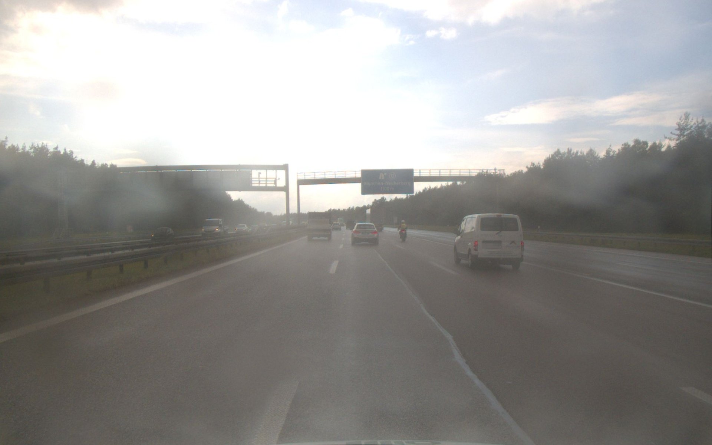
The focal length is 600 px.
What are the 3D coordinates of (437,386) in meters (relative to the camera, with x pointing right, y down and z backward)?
(0.69, 1.46, -5.47)

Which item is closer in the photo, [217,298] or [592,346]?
[592,346]

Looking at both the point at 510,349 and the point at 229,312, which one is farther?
the point at 229,312

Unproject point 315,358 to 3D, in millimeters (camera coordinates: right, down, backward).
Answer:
(-517, 1477, -6630)

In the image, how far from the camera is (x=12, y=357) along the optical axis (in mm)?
6532

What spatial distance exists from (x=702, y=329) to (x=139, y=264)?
16.0 m

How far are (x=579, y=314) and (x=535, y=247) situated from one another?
8.94 meters

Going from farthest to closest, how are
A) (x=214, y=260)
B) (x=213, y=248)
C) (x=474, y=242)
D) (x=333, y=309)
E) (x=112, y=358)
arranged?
(x=213, y=248)
(x=214, y=260)
(x=474, y=242)
(x=333, y=309)
(x=112, y=358)

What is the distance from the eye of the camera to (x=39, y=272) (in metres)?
11.1

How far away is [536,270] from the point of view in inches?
734

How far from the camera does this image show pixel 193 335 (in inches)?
314

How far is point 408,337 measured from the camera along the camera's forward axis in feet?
25.9

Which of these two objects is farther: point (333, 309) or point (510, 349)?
point (333, 309)

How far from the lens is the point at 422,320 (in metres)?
9.16

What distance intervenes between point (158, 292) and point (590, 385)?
946 cm

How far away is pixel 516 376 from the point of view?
6.12 m

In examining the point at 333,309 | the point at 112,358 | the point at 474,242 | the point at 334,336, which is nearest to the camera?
the point at 112,358

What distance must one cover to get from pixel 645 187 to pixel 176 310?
67.6m

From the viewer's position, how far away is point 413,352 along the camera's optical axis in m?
7.13

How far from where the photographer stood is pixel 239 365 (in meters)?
6.23

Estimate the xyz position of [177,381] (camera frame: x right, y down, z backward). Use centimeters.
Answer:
(-175, 147, -569)

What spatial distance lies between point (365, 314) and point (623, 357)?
13.9 feet

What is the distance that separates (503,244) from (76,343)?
14.1m
